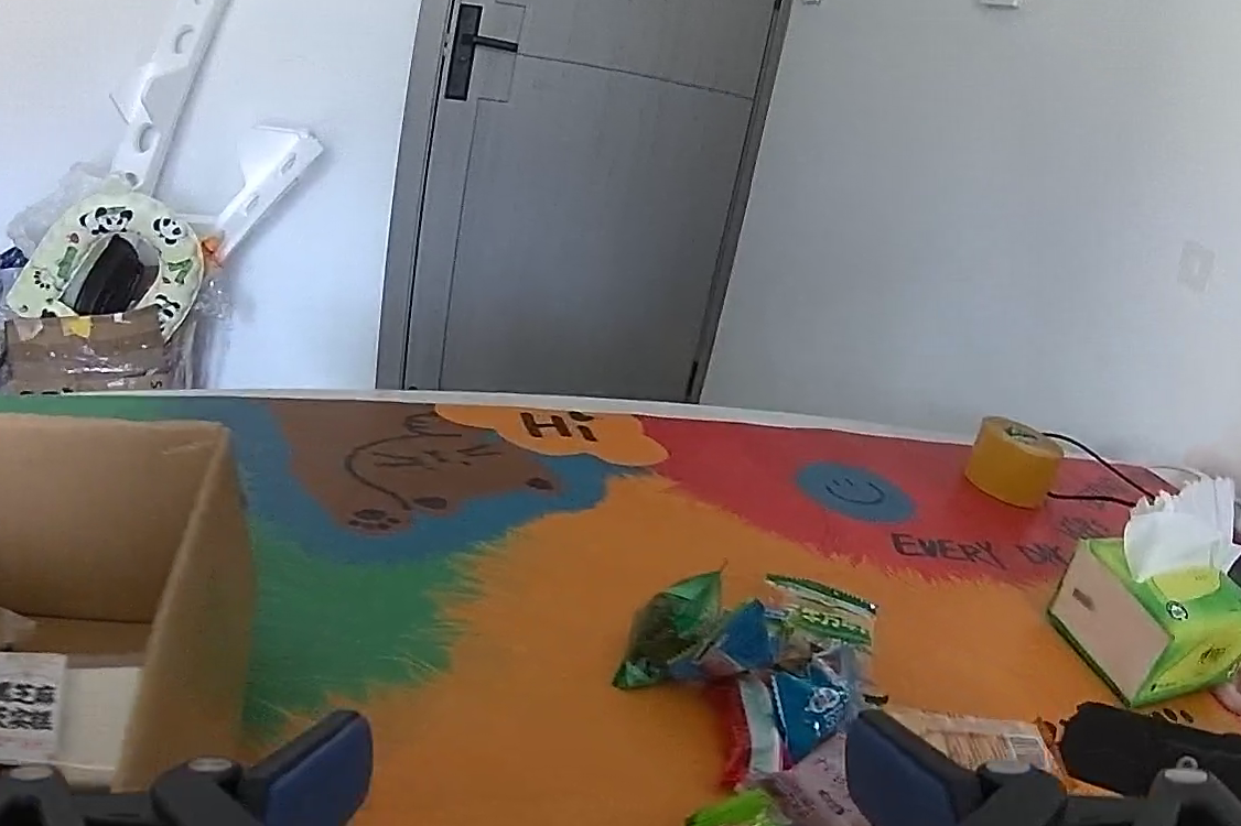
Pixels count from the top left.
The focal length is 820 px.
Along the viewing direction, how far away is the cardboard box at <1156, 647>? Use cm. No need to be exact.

39

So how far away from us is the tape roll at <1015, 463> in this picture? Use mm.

631

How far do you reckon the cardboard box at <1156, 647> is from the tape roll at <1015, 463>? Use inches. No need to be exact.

11

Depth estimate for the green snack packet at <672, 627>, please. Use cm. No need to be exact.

35

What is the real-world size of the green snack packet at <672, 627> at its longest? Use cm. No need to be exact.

6

